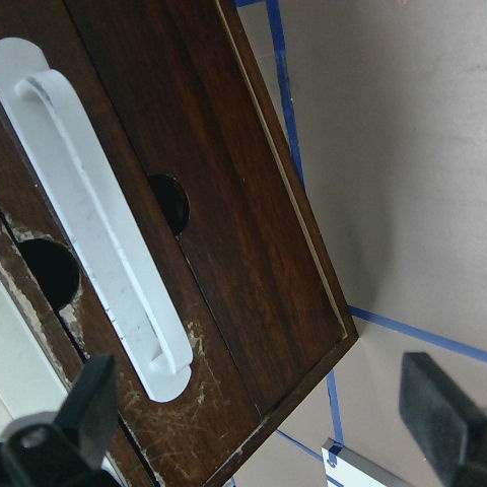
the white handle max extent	0.203 m.
